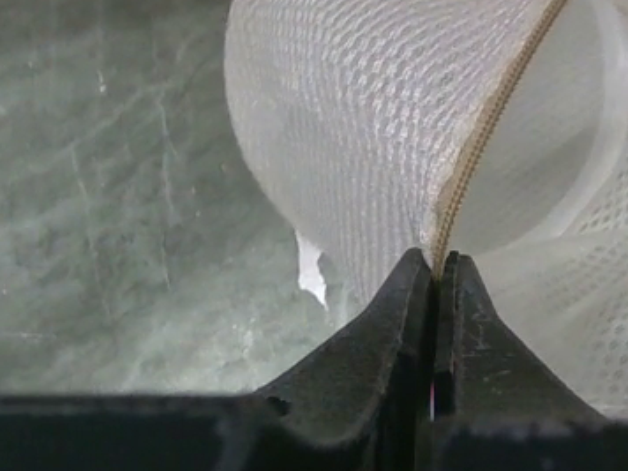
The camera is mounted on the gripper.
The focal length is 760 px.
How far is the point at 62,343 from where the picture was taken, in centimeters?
Around 30.5 cm
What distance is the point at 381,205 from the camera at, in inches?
Around 6.8 in
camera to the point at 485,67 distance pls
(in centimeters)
Around 14.2 cm
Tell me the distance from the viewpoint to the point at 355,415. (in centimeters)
Around 7.5 cm
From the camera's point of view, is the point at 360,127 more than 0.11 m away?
Yes
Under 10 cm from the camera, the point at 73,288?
No
